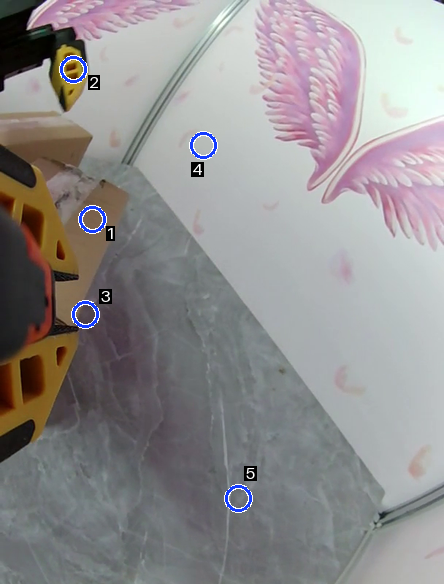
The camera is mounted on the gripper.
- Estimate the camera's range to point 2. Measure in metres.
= 0.173
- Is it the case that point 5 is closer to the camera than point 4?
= Yep.
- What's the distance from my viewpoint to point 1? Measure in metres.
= 0.266
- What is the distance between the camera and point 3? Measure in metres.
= 0.391
